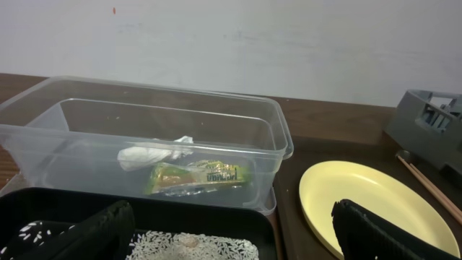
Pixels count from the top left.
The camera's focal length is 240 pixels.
Please report the left/right offset of the plate at pixel (336, 180) from the gripper. In metres, please.

right: 0.159

What's the along-axis gap between the gripper tips and the white tissue at pixel (137, 157)? In metres, please.

0.141

Exercise: find the lateral displacement from the fingertips to the black tray at pixel (32, 204). In metres, please.

left: 0.205

What forward advance puts the fingertips level with the black tray at pixel (32, 204)? In metres, please.

0.109

How far must I translate sideways so my jaws align with the white tissue at pixel (137, 157)? In metres, please.

left: 0.102

